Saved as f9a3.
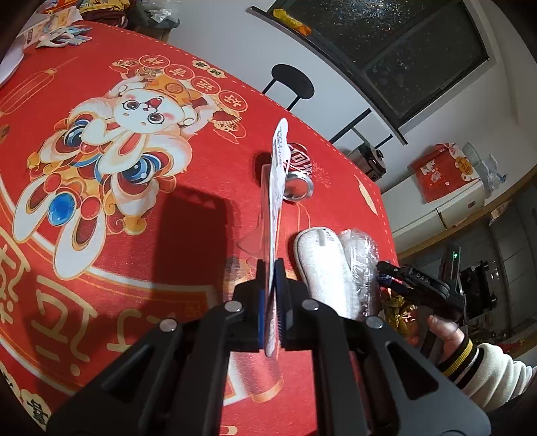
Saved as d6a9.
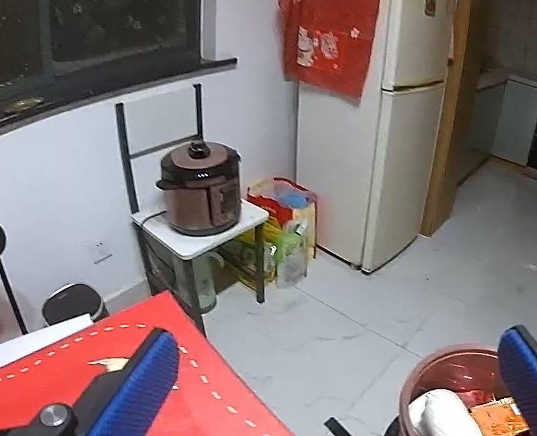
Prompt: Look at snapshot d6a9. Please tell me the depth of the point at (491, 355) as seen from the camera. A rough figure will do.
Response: Around 55 cm.

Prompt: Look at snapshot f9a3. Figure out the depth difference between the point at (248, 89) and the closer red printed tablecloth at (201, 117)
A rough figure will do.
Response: About 16 cm.

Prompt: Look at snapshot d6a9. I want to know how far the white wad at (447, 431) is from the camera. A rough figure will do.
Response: That's 45 cm.

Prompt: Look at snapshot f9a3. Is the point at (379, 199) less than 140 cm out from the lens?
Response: yes

